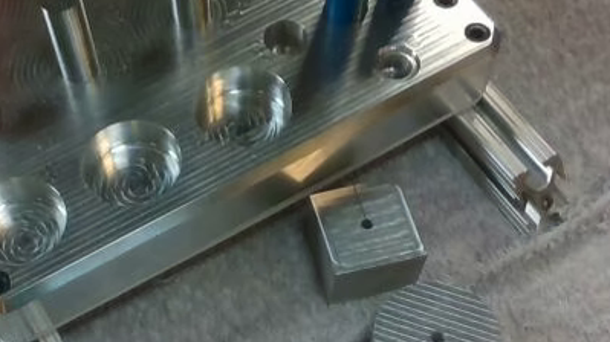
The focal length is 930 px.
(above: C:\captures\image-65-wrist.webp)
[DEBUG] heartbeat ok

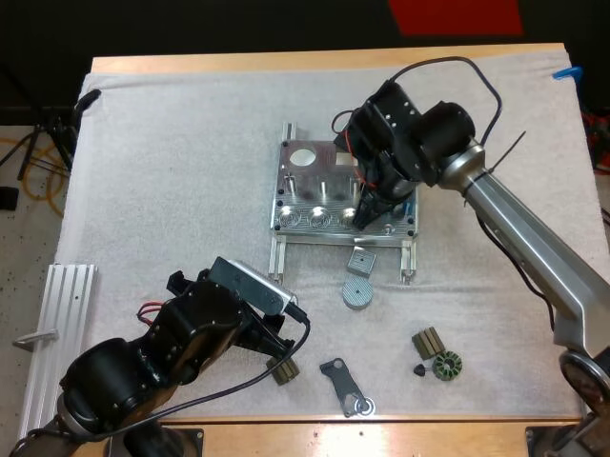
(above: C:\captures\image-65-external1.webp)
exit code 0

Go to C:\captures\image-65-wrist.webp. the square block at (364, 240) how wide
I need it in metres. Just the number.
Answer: 0.043
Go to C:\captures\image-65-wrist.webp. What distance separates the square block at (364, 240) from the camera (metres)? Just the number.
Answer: 0.385
